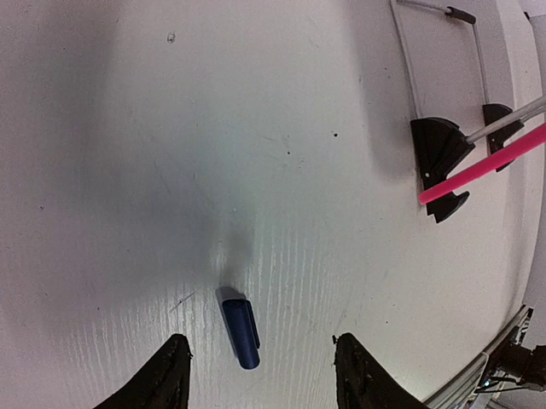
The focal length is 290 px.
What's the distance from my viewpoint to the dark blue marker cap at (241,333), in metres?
Roughly 0.129m from the viewpoint.
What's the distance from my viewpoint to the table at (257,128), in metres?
Roughly 0.132m from the viewpoint.
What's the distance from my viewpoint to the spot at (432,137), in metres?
Roughly 0.170m from the viewpoint.
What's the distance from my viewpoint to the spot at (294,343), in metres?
Roughly 0.157m from the viewpoint.
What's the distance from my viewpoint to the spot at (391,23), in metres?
Roughly 0.167m from the viewpoint.
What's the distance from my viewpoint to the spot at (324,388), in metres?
Roughly 0.176m from the viewpoint.
